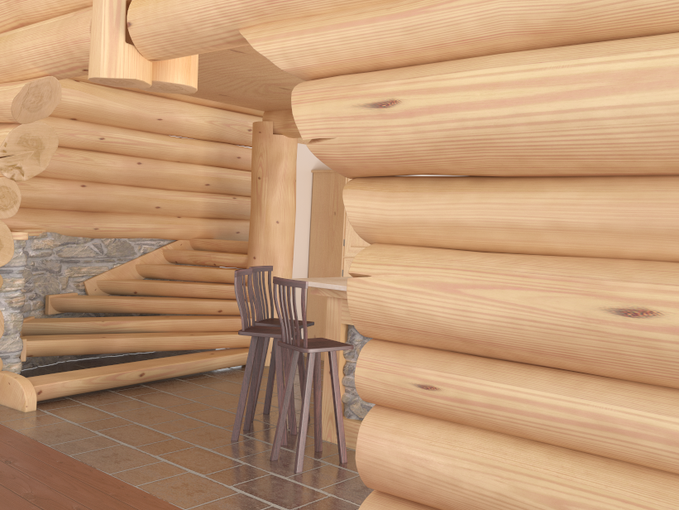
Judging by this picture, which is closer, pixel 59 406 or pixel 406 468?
pixel 406 468

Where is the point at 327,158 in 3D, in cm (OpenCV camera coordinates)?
(-6, -47, 357)

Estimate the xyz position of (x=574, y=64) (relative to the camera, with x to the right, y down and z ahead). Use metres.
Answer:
(0.88, -0.72, 2.71)

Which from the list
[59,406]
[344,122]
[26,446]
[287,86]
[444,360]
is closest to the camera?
[444,360]

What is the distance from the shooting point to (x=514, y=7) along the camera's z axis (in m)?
2.93

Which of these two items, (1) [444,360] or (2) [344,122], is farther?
(2) [344,122]

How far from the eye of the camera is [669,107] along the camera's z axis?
7.98 feet

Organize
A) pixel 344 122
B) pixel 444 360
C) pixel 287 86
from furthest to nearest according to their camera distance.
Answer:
pixel 287 86 > pixel 344 122 > pixel 444 360

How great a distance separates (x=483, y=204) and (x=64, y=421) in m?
4.43

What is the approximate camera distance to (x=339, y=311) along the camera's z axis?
576 cm

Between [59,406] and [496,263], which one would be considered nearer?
[496,263]

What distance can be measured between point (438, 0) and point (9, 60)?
410 cm

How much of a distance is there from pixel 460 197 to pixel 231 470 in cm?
285

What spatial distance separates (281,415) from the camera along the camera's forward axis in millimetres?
5300

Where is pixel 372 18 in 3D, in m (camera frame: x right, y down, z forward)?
(0.16, -1.11, 3.41)

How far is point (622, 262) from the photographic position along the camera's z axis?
2.73m

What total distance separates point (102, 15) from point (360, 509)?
347cm

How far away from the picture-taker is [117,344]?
7607mm

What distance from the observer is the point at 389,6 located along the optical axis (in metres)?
3.40

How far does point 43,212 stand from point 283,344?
14.0 ft

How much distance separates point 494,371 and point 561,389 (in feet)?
1.01

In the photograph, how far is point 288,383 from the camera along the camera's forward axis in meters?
5.30

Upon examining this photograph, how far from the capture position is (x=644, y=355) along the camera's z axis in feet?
8.34
